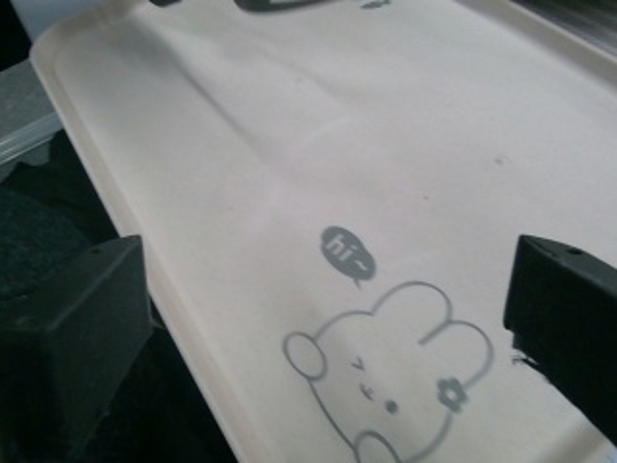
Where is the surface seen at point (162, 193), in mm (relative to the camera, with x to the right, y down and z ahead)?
(-79, -20, 223)

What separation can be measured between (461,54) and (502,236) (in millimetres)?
125

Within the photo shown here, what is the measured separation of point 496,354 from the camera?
172 mm

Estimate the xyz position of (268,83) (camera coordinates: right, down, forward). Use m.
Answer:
(-0.025, -0.092, 0.259)

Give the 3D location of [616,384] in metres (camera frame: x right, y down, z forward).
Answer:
(0.052, 0.026, 0.074)

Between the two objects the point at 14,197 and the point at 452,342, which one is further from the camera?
the point at 14,197

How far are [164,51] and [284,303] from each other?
0.203 meters

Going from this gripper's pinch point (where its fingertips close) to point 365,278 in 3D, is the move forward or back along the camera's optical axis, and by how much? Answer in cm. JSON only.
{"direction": "forward", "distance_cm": 7.9}

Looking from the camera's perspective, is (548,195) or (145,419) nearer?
(145,419)

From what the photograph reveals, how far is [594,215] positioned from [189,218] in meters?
0.194

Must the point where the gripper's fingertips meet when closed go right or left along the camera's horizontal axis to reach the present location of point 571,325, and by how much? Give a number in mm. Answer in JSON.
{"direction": "right", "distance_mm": 47}

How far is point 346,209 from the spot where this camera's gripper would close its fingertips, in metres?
0.100

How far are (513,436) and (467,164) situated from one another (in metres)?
0.126

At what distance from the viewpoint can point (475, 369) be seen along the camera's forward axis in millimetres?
169

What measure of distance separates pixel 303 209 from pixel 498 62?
0.494ft

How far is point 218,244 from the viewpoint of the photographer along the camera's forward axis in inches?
8.08

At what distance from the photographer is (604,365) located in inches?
2.99

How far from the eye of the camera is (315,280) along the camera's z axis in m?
0.192

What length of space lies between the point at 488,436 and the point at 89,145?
0.246 metres

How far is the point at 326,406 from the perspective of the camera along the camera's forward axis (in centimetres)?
16.6

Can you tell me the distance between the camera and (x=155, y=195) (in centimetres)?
22.2

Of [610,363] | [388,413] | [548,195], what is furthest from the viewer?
[548,195]

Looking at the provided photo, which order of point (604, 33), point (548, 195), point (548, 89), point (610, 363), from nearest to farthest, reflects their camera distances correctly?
point (610, 363) < point (548, 195) < point (548, 89) < point (604, 33)

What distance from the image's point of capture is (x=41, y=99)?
125.8cm

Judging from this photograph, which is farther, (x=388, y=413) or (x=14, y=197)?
(x=14, y=197)

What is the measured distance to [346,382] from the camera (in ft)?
0.557

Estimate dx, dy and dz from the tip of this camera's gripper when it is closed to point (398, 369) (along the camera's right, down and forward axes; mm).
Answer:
(33, 49, 58)
